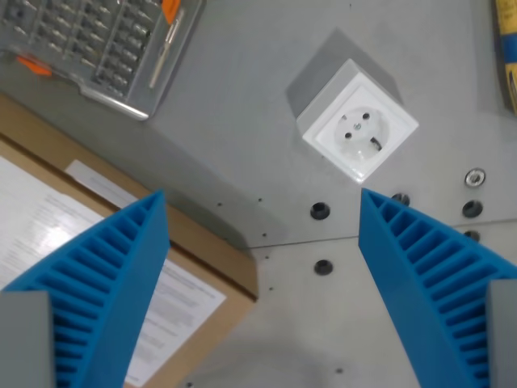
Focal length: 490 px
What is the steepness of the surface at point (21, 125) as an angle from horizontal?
90 degrees

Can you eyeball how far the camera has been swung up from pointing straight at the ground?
26 degrees

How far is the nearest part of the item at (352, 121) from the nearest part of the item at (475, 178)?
9 centimeters

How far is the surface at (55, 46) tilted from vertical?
85 degrees

